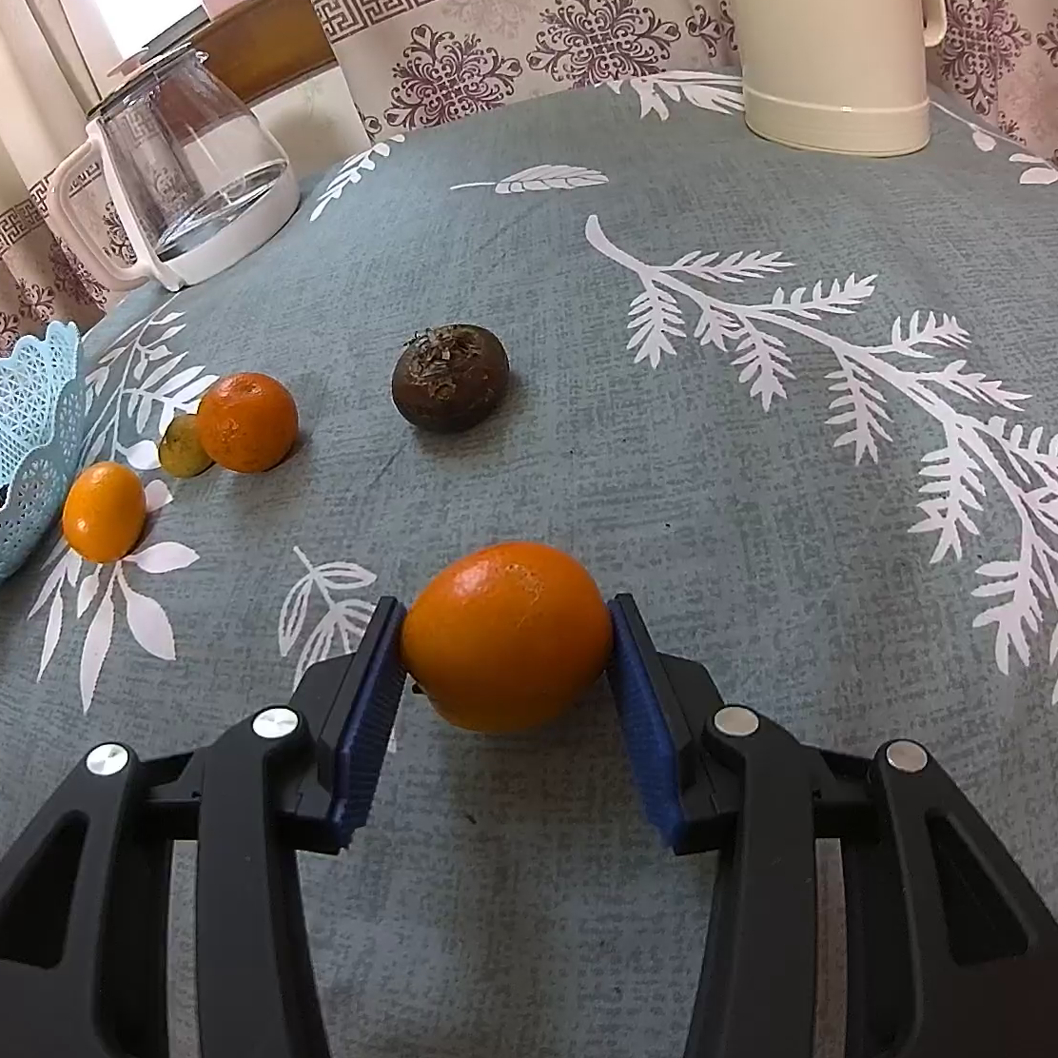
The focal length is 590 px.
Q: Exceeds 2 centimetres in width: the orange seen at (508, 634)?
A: Yes
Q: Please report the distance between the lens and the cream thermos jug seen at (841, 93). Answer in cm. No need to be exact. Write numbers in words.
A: Twenty-four centimetres
